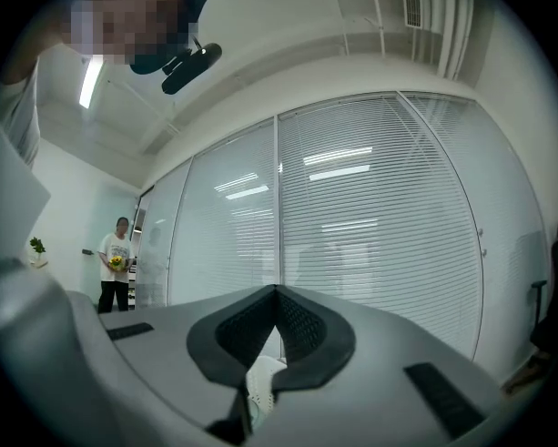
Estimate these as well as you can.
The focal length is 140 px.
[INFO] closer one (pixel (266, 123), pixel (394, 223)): pixel (394, 223)
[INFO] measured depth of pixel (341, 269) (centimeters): 59.1
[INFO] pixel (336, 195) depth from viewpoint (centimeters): 68.9
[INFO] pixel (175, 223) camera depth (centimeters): 118.2
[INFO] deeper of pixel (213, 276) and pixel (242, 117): pixel (242, 117)
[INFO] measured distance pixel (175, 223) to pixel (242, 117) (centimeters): 133.0
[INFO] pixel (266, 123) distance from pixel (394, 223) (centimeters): 125.9
